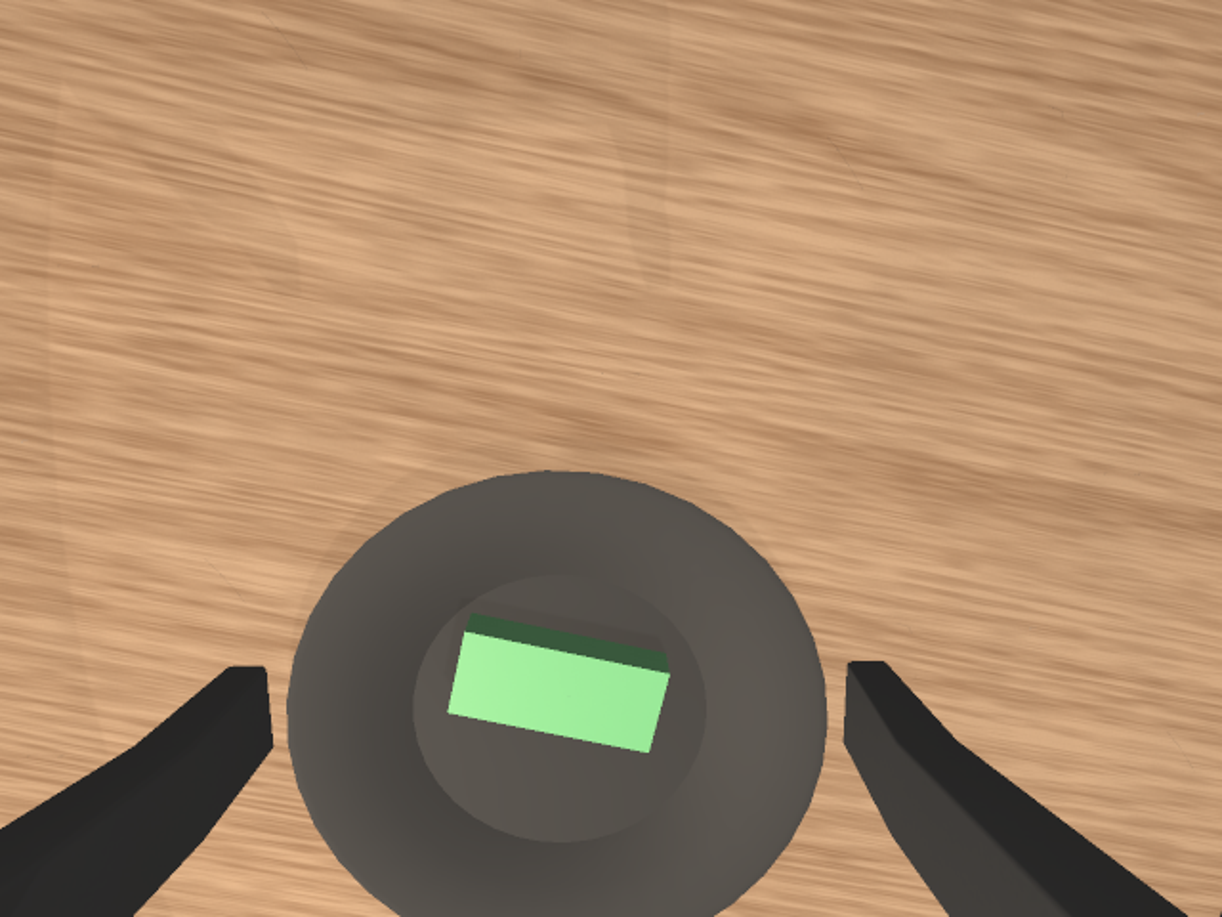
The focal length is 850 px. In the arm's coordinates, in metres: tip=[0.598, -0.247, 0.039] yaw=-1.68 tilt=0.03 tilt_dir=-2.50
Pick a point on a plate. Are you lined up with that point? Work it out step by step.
Plate: pixel (543, 795)
Spot straight below the gripper: (574, 499)
Gap right in the image ≈ -0.015 m
Gap up in the image ≈ -0.114 m
Image right, in the arm's axes = (cos(yaw), sin(yaw)) = (cos(-1.68), sin(-1.68)) = (-0.109, -0.994)
Image up, in the arm's axes = (-sin(yaw), cos(yaw)) = (0.994, -0.109)
Move = gap right × image right + gap up × image up = -0.015 × (-0.109, -0.994) + (-0.114) × (0.994, -0.109) = (-0.112, 0.027) m
New position = tip + move = (0.598, -0.247) + (-0.112, 0.027) = (0.486, -0.220) m
Length of the move = √((-0.112)² + 0.027²) = 0.115 m
Lined up (within 0.02 m)? 0.115 ≥ 0.02, so no
